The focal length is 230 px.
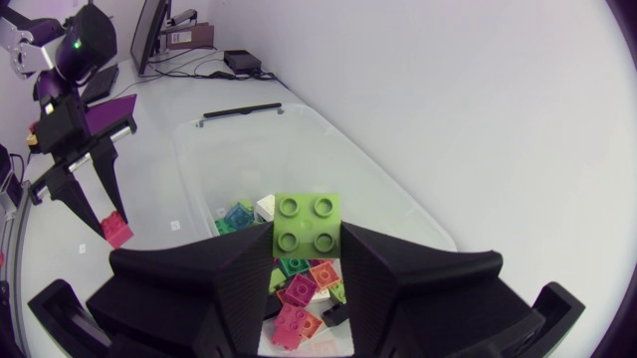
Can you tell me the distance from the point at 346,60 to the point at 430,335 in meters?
0.638

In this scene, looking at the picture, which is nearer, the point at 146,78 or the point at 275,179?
the point at 275,179

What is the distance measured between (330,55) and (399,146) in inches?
13.44

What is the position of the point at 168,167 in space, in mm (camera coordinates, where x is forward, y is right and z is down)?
(405, -291, 0)

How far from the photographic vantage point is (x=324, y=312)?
0.812 ft

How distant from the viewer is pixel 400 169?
51.0 cm

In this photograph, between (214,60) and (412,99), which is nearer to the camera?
(412,99)

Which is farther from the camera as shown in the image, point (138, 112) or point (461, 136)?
point (138, 112)

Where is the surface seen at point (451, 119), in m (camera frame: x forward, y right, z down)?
(0.378, 0.281, -0.095)

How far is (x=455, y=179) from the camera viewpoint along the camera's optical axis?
1.295ft

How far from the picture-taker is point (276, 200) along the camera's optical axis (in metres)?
0.102

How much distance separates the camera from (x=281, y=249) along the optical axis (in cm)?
9.6

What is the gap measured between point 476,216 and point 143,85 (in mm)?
1132

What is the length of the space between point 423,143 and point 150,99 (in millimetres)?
815

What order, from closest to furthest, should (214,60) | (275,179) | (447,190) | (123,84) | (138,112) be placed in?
(275,179) → (447,190) → (138,112) → (123,84) → (214,60)

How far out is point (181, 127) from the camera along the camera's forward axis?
8.78 inches

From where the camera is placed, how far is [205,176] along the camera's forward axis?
0.286 meters

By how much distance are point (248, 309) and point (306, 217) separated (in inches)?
1.95

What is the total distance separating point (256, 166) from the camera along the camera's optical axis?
1.074 feet

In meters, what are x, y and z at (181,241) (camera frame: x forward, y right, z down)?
(0.298, -0.198, 0.114)

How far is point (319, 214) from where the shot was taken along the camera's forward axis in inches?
3.88

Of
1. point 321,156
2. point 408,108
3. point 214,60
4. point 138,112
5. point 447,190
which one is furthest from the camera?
point 214,60

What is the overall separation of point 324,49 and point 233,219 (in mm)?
563
